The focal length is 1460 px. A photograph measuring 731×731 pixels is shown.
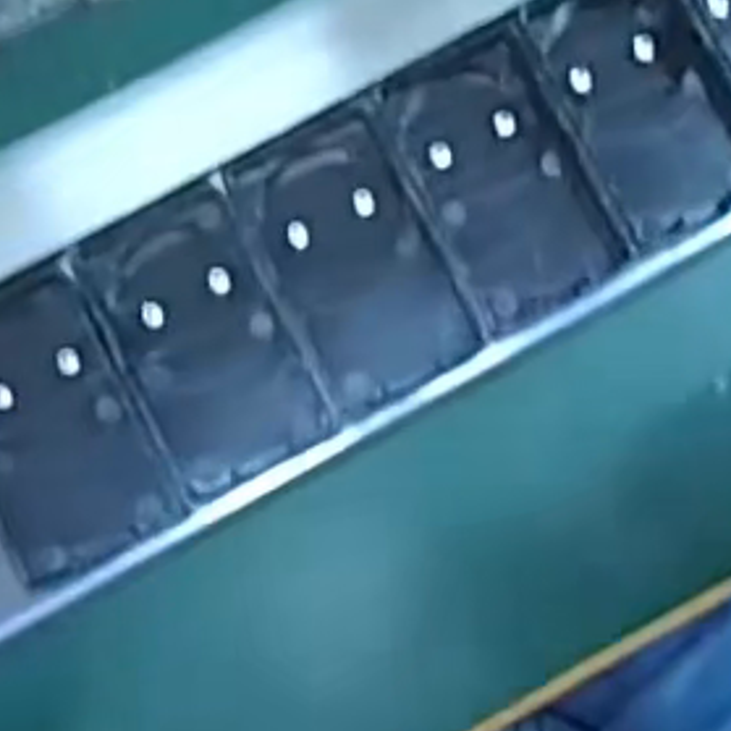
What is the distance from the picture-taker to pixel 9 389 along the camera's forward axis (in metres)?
0.380

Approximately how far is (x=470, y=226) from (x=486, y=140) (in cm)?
2.9

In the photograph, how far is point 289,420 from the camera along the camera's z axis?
371 millimetres

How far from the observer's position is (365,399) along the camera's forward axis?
1.212ft

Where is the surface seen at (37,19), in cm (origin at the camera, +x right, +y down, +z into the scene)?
(-10.0, -10.6, 44.3)

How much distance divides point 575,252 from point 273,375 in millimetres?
83

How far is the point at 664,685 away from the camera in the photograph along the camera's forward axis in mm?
540

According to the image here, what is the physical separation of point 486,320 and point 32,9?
0.594ft

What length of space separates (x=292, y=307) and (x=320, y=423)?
0.031 meters

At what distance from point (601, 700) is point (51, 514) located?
0.823 feet

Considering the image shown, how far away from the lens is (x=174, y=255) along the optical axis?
0.382m

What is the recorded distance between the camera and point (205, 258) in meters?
0.383

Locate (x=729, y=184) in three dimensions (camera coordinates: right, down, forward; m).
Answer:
(0.094, -0.047, 0.374)

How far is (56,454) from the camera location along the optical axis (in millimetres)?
386

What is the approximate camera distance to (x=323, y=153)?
14.96 inches

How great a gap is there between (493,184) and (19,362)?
0.132m

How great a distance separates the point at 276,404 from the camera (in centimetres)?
37.2

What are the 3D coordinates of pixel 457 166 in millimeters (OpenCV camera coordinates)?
(24, -53, 384)
